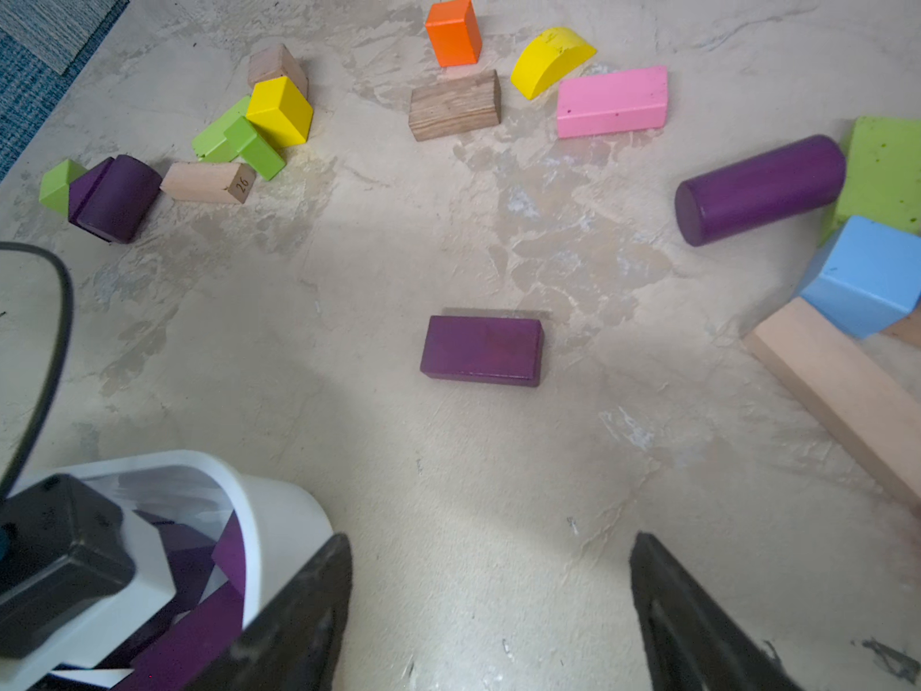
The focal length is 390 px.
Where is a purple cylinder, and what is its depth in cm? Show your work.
Location: (758, 188)
Edge pixels: (750, 157), (771, 222)
Span in pixels = sqrt((771 - 750)^2 + (222 - 157)^2) = 68 px
True span ≈ 2.9 cm
Distance = focal length * true span / span in pixels = 390 * 2.9 / 68 = 16.6 cm
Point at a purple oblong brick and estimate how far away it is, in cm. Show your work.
Location: (483, 350)
Edge pixels: (425, 344), (541, 353)
Span in pixels = sqrt((541 - 425)^2 + (353 - 344)^2) = 116 px
True span ≈ 6.0 cm
Distance = focal length * true span / span in pixels = 390 * 6.0 / 116 = 20.2 cm
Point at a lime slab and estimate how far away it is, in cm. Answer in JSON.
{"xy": [887, 174], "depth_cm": 16.9}
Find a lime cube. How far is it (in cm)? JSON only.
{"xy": [60, 182], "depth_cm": 31.7}
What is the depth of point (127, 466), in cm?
16.0
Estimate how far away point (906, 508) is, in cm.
14.6
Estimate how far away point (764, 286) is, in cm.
18.3
